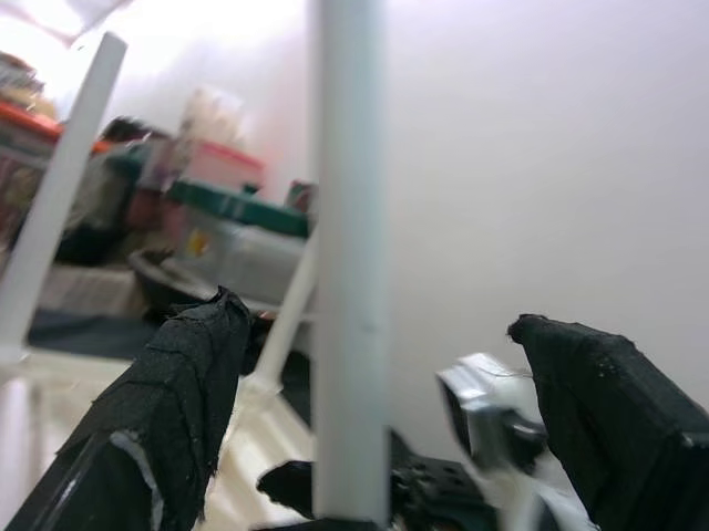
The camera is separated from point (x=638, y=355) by 7.6 centimetres.
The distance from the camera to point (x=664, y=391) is 6.9 centimetres.
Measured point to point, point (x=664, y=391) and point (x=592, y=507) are 2.5 centimetres apart.
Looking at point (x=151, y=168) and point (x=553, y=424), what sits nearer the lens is point (x=553, y=424).
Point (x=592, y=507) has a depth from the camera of 7.7 centimetres.
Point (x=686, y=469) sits 6.2 centimetres from the camera.
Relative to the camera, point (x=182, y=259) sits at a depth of 86.8 centimetres.
